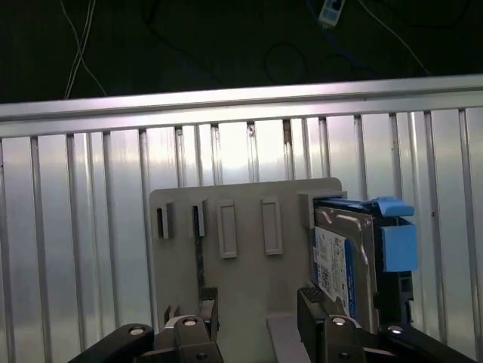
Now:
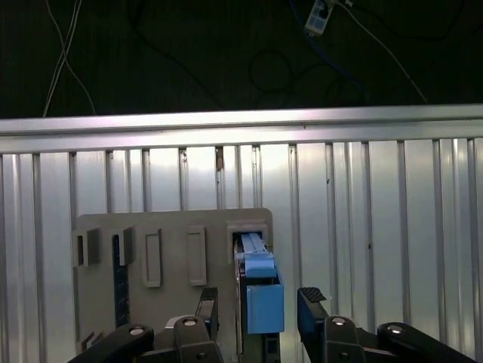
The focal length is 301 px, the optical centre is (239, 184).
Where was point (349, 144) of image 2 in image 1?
[412, 113]
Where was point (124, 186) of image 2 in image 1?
[194, 161]
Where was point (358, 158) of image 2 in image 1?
[421, 128]
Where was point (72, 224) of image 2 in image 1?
[143, 200]
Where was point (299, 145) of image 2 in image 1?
[363, 116]
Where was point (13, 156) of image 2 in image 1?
[84, 134]
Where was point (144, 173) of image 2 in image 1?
[212, 148]
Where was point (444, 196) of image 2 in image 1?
out of view
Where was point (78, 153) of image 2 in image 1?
[148, 129]
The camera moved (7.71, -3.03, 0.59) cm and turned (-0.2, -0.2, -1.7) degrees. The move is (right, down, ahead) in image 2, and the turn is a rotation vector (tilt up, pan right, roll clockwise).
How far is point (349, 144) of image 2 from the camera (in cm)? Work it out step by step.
Same point in image 1: (412, 113)
Lens distortion: small
Corrected for the turn = (412, 113) rotated by (0.2, 0.2, 1.7) degrees = (416, 117)
Parallax in x = 416 - 349 = 67 px
Pixels from centre = 416 - 239 = 177 px
Depth = (focal length * move right - pixels from centre * move ahead) / parallax = (301 * 7.71 - 177 * 0.59) / 67 = (2320.71 - 104.43) / 67 = 2216.28 / 67 = 33.1 cm
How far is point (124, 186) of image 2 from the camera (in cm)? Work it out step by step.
Same point in image 1: (194, 161)
Lens distortion: small
Corrected for the turn = (194, 161) rotated by (0.2, 0.2, 1.7) degrees = (196, 159)
Parallax in x = 196 - 124 = 72 px
Pixels from centre = 196 - 239 = -43 px
Depth = (focal length * move right - pixels from centre * move ahead) / parallax = (301 * 7.71 - (-43) * 0.59) / 72 = (2320.71 - (-25.37)) / 72 = 2346.08 / 72 = 32.6 cm
